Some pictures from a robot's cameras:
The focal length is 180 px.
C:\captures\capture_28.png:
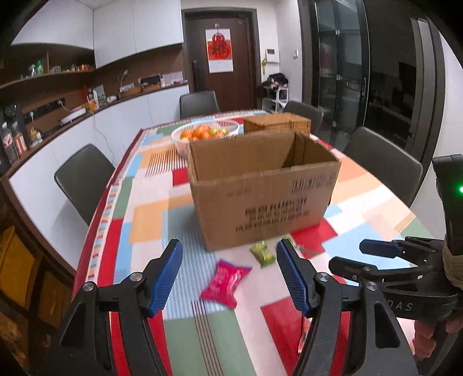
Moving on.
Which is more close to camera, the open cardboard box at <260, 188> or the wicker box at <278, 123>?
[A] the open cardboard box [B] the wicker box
[A] the open cardboard box
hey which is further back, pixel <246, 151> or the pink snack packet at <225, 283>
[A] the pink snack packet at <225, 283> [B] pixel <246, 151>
[B] pixel <246, 151>
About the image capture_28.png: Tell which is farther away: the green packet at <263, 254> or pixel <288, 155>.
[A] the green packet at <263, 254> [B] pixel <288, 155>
[B] pixel <288, 155>
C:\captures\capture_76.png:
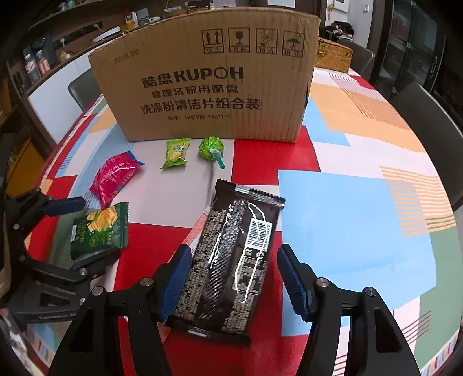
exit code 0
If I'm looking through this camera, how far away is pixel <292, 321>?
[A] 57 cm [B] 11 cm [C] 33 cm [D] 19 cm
[B] 11 cm
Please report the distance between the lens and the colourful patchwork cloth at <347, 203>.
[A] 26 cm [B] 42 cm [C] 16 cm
[C] 16 cm
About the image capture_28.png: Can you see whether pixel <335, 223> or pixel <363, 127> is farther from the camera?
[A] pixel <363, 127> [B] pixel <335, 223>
[A] pixel <363, 127>
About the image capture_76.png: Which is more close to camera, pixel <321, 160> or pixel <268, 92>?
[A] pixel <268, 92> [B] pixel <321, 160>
[A] pixel <268, 92>
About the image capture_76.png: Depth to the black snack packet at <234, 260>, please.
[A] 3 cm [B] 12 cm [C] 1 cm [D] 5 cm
[B] 12 cm
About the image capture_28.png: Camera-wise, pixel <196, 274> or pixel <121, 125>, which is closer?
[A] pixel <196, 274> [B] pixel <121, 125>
[A] pixel <196, 274>
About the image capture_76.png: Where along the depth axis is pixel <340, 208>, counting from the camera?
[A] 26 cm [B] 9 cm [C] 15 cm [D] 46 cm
[C] 15 cm
